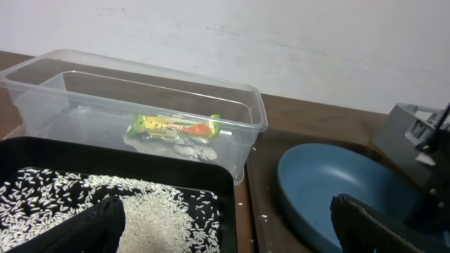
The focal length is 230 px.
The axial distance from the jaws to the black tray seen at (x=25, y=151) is 16 cm.
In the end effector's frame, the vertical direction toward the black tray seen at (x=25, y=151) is down.
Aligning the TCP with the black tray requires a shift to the left.
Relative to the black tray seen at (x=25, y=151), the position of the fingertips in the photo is lower.
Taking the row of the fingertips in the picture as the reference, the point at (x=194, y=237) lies below it.
